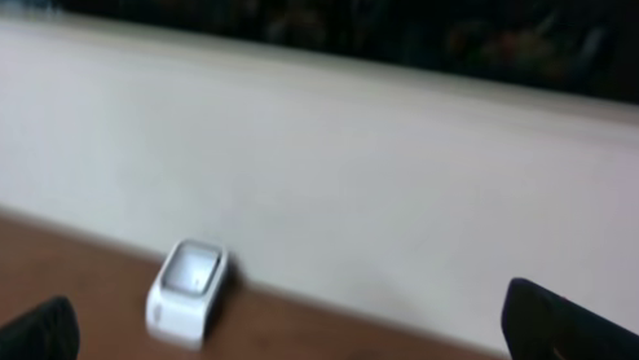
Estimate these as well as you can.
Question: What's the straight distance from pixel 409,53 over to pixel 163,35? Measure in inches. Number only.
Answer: 12.7

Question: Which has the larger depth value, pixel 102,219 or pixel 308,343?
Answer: pixel 102,219

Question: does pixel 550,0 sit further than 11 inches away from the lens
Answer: yes

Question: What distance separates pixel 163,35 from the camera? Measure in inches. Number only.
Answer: 21.5

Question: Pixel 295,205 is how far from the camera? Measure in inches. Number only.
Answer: 23.9

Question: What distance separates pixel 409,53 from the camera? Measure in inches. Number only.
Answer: 19.6

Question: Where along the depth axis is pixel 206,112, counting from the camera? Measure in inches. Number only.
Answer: 22.5

